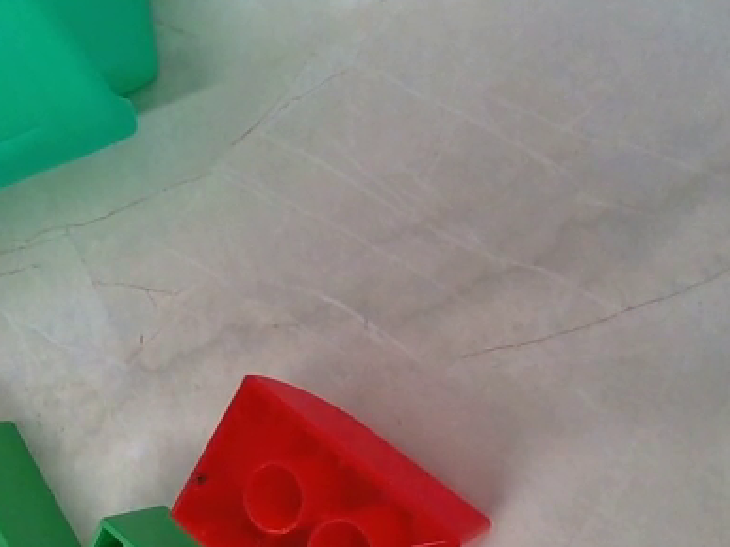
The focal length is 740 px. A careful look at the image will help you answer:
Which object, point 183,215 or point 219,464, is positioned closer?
point 219,464

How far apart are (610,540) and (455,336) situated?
0.045m

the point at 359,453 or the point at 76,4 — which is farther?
the point at 76,4

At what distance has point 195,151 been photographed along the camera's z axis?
6.84 inches

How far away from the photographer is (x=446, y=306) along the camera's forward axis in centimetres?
14.2

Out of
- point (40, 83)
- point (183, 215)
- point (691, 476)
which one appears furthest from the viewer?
point (183, 215)

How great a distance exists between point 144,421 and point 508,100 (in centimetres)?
10.6

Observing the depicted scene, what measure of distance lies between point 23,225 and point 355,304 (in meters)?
0.101

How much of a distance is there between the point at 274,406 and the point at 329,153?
0.186 ft

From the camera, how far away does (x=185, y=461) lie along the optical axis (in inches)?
6.42

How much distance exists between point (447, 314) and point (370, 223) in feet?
0.082

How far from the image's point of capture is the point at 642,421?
0.125m

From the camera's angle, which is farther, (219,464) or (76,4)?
(76,4)

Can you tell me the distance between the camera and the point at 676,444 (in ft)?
0.399

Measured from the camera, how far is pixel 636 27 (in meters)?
0.135

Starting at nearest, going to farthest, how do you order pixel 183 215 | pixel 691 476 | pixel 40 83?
pixel 691 476
pixel 40 83
pixel 183 215

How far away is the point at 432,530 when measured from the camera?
4.58 inches

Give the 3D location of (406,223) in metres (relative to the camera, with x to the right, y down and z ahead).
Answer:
(0.008, -0.010, 0.148)

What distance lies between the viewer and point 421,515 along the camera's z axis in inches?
4.60

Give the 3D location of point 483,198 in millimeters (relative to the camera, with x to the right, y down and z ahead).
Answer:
(22, -14, 142)

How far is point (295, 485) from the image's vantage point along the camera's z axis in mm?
128

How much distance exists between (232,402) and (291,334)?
27mm

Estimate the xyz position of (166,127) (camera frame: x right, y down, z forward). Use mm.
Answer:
(-47, -34, 178)
